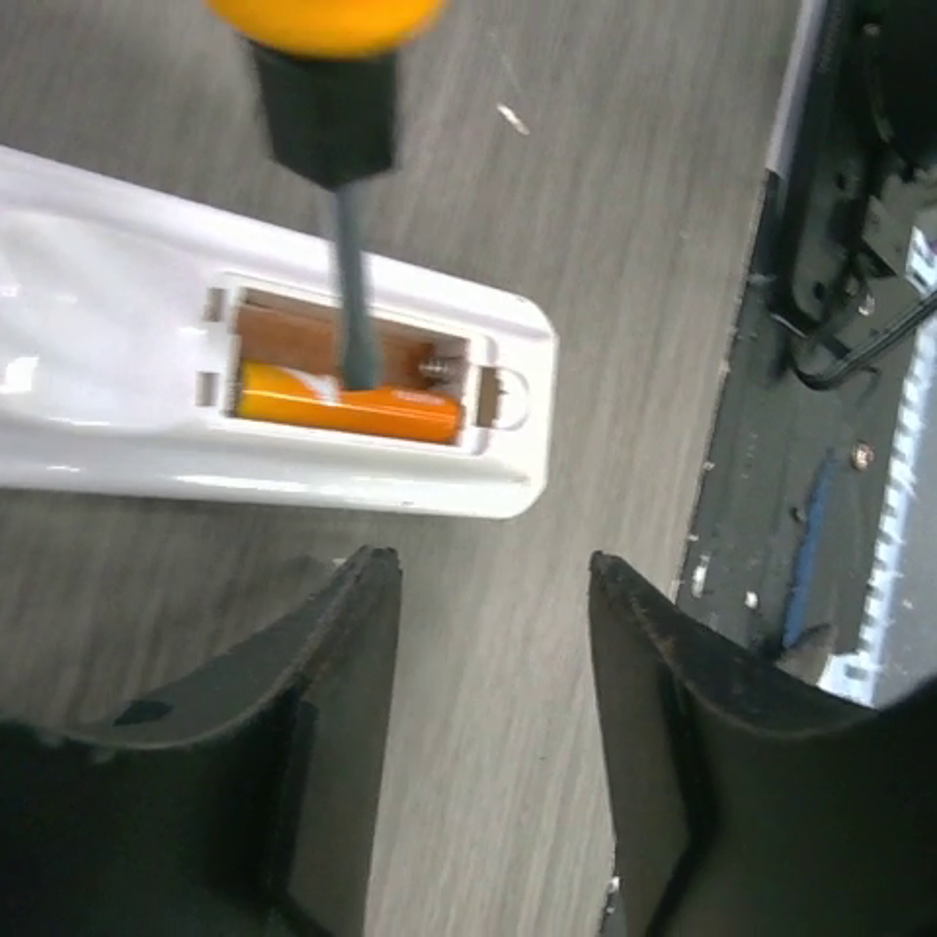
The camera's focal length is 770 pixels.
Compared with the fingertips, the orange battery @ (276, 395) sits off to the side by 3.5 cm to the left.
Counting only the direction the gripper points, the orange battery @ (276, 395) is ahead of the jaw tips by 0.9 cm.
